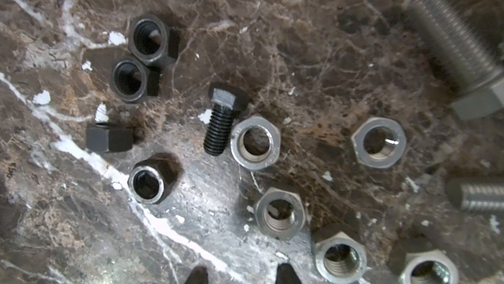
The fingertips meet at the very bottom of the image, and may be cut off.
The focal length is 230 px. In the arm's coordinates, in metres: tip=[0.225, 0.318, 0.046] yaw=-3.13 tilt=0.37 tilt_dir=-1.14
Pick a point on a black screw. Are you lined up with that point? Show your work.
Black screw: at (230, 100)
Spot straight below the gripper: (253, 233)
Gap right in the image ≈ -0.009 m
Gap up in the image ≈ 0.067 m
Image right, in the arm's axes = (cos(yaw), sin(yaw)) = (cos(-3.13), sin(-3.13)) = (-1.000, -0.012)
Image up, in the arm's axes = (-sin(yaw), cos(yaw)) = (0.012, -1.000)
Move = gap right × image right + gap up × image up = -0.009 × (-1.000, -0.012) + 0.067 × (0.012, -1.000) = (0.010, -0.067) m
Goal = tip + move = (0.225, 0.318) + (0.010, -0.067) = (0.235, 0.251) m
Length of the move = √(0.010² + (-0.067)²) = 0.068 m
Lined up (within 0.02 m)? 0.068 ≥ 0.02, so no
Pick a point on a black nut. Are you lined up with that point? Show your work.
Black nut: at (107, 138)
Spot straight below the gripper: (253, 233)
Gap right in the image ≈ -0.068 m
Gap up in the image ≈ 0.050 m
Image right, in the arm's axes = (cos(yaw), sin(yaw)) = (cos(-3.13), sin(-3.13)) = (-1.000, -0.012)
Image up, in the arm's axes = (-sin(yaw), cos(yaw)) = (0.012, -1.000)
Move = gap right × image right + gap up × image up = -0.068 × (-1.000, -0.012) + 0.050 × (0.012, -1.000) = (0.069, -0.049) m
Goal = tip + move = (0.225, 0.318) + (0.069, -0.049) = (0.294, 0.269) m
Length of the move = √(0.069² + (-0.049)²) = 0.085 m
Lined up (within 0.02 m)? 0.085 ≥ 0.02, so no
